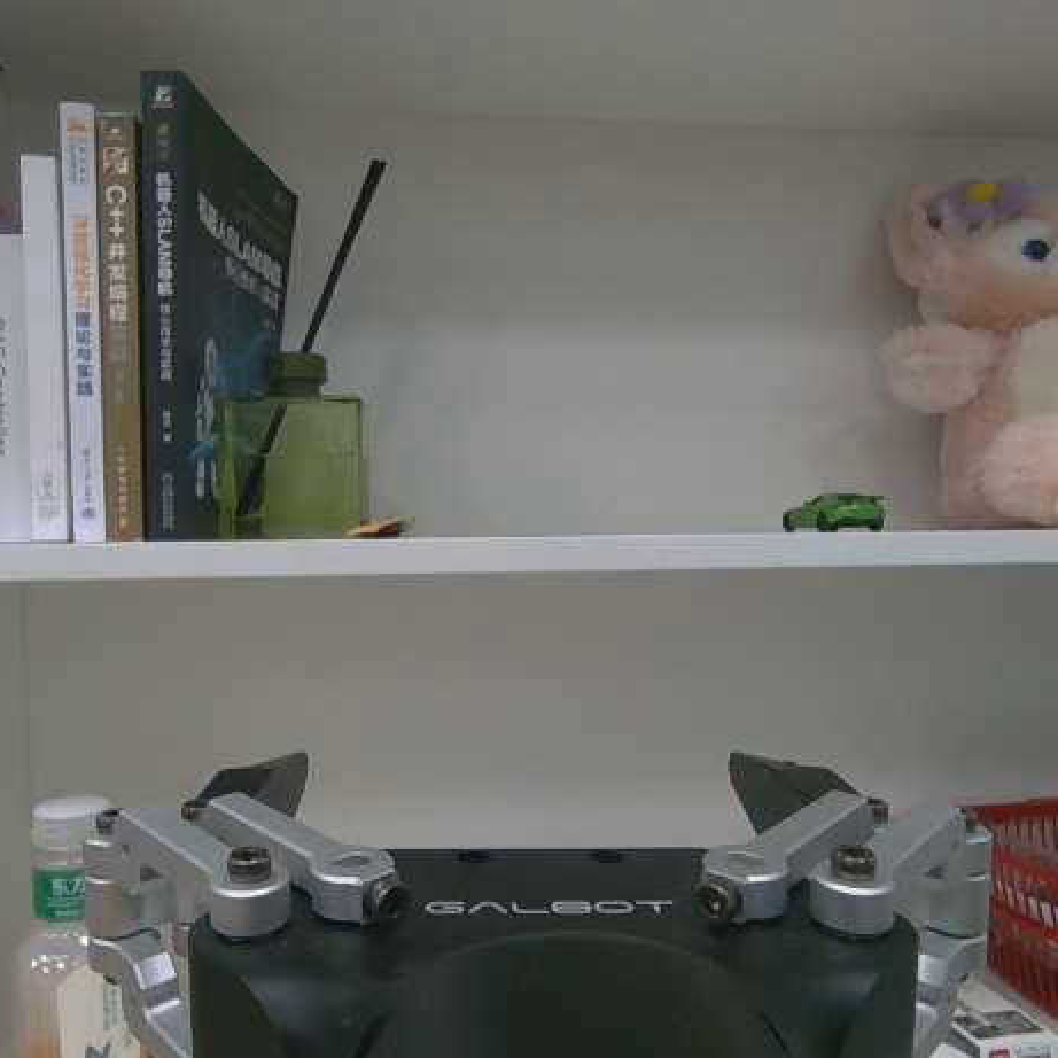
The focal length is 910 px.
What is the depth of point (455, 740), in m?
0.709
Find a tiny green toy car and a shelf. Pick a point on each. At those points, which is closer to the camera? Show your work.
Tiny green toy car: at (834, 512), depth ≈ 55.8 cm
Shelf: at (517, 554), depth ≈ 46.5 cm
Depths: 46.5 < 55.8
Answer: shelf
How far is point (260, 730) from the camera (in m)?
0.693
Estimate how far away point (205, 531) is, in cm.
53.2
